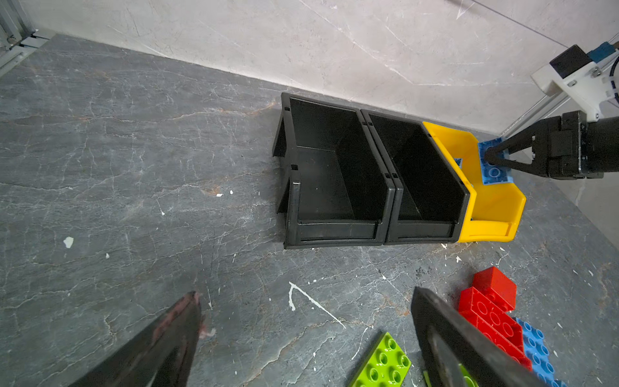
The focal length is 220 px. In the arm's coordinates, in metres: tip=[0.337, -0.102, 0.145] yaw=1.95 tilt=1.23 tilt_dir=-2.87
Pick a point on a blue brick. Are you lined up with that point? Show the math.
Blue brick: at (495, 164)
Going straight down, the gripper lands at: (265, 354)
Gap right in the picture: about 0.301 m
Gap up in the picture: about 0.208 m
Picture right, in the arm's axes = (cos(yaw), sin(yaw)) = (cos(1.95), sin(1.95)) = (-0.370, 0.929)
Picture up, in the arm's axes = (-sin(yaw), cos(yaw)) = (-0.929, -0.370)
Move = gap right * picture right + gap up * picture up = 0.301 * (-0.370, 0.929) + 0.208 * (-0.929, -0.370) = (-0.305, 0.203) m
Target = tip + move = (0.337, -0.102) + (-0.305, 0.203) = (0.032, 0.101) m
Length of the move = sqrt((-0.305)^2 + 0.203^2) = 0.366 m
Lined up (within 0.02 m)? 0.366 >= 0.02, so no
